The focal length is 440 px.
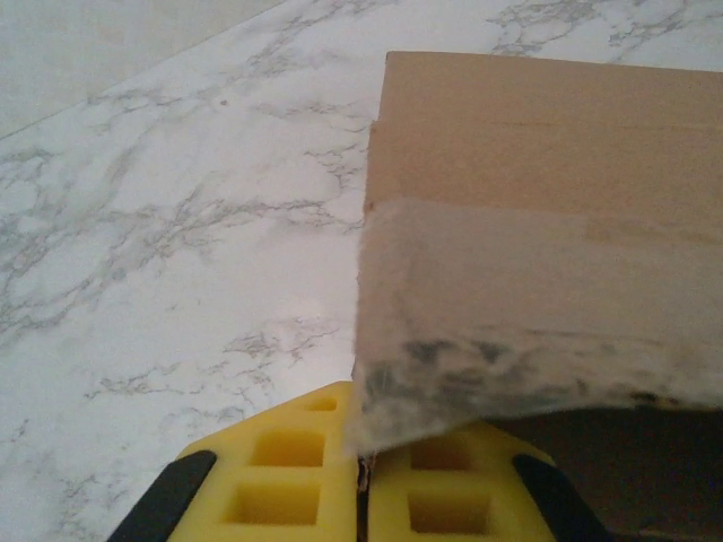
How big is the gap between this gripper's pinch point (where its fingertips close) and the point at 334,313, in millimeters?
256

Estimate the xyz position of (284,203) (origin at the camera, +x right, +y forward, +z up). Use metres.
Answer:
(-0.067, 0.389, 0.057)

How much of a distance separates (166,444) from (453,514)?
35.8 cm

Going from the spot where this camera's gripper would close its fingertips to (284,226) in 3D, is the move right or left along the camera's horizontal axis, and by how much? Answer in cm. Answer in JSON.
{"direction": "left", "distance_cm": 6.7}

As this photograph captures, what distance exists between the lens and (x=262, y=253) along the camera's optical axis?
0.381 m

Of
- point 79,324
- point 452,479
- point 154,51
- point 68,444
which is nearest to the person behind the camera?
point 452,479

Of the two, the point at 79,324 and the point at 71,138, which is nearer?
the point at 79,324

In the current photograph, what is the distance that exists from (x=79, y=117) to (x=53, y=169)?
65 mm

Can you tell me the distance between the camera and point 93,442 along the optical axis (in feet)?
1.226

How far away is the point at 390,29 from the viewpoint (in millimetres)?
411

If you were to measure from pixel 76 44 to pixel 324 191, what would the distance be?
0.985ft

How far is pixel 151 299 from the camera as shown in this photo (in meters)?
0.398

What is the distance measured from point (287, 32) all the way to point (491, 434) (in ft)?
1.533

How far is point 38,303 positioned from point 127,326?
112mm

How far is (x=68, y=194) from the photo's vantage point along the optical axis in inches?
18.09

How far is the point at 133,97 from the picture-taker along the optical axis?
47.4cm

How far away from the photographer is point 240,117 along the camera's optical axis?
0.428 metres

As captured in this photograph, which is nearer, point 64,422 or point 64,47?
point 64,422

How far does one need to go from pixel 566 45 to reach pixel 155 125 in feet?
1.297

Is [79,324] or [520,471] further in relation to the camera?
[79,324]

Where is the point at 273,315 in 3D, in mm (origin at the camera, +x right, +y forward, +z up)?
(-70, 363, -38)

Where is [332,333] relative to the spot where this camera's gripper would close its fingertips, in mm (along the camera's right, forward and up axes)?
(-22, 251, -21)

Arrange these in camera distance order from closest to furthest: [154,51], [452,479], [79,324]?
1. [452,479]
2. [79,324]
3. [154,51]

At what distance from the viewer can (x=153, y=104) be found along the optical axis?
464 millimetres

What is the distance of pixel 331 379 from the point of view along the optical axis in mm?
337

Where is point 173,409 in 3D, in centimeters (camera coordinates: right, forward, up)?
(-15.4, 36.3, -11.6)

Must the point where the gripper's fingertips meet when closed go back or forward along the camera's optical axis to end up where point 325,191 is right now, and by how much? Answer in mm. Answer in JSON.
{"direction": "forward", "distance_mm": 287}
